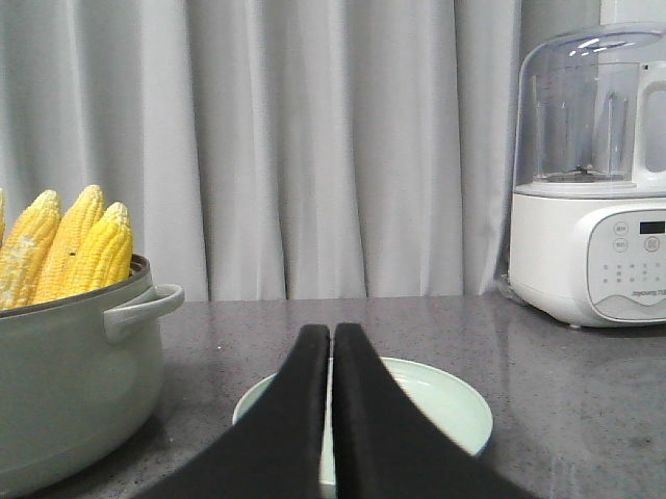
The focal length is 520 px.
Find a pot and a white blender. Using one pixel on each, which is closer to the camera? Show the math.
Pot: pixel (81, 353), depth ≈ 34.8 cm
White blender: pixel (588, 208), depth ≈ 61.3 cm
Depths: 34.8 < 61.3
Closer to the camera: pot
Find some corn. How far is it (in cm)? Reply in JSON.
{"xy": [28, 241], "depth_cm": 47.6}
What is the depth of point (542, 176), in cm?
73.3
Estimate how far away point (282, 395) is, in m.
0.085
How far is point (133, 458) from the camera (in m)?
0.399
